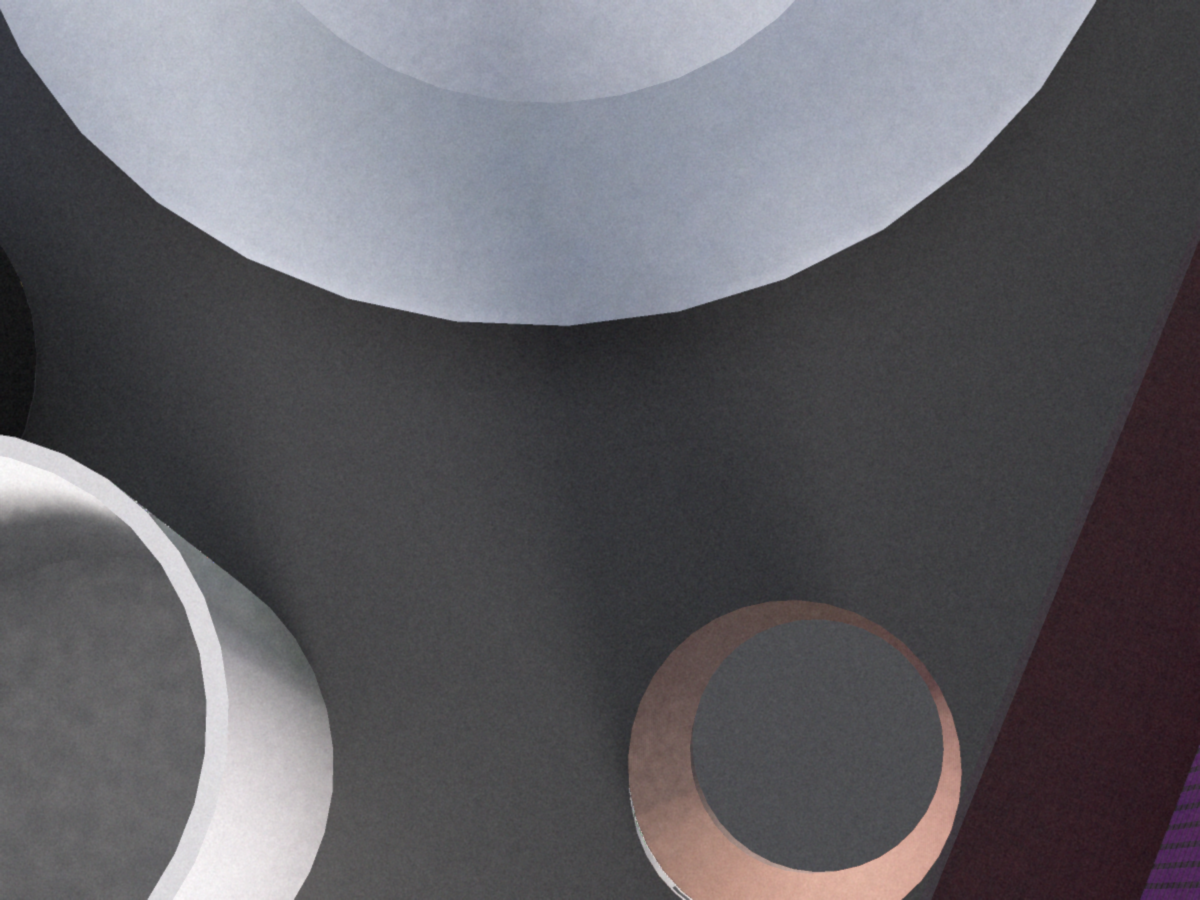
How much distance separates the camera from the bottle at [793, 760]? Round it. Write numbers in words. Nine inches.
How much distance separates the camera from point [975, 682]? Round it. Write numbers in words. Fourteen inches.
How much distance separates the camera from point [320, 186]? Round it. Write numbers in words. Fifteen inches.
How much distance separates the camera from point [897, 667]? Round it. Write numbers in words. Nine inches.
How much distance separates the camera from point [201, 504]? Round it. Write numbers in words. Fifteen inches.
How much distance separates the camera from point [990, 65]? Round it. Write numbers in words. Fifteen inches.
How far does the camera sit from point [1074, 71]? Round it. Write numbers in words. Fifteen inches.
